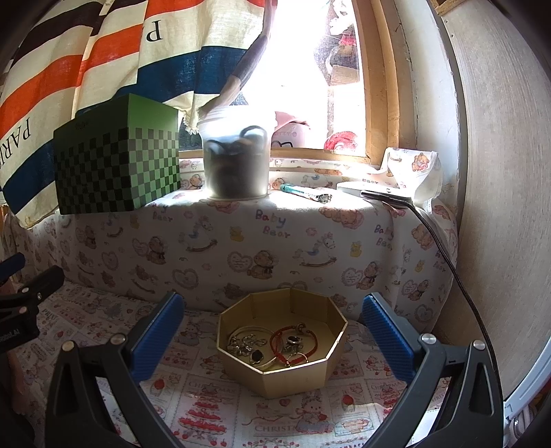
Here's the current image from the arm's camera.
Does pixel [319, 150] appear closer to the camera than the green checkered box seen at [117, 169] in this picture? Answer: No
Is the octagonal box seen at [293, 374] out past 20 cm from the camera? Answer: No
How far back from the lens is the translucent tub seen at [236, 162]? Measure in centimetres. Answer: Maybe 21 cm.
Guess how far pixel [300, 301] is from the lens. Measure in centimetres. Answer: It's roughly 24 cm from the lens.
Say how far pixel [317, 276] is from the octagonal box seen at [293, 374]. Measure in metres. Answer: Approximately 0.12 m.
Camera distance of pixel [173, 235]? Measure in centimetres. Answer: Somewhere near 22 cm.
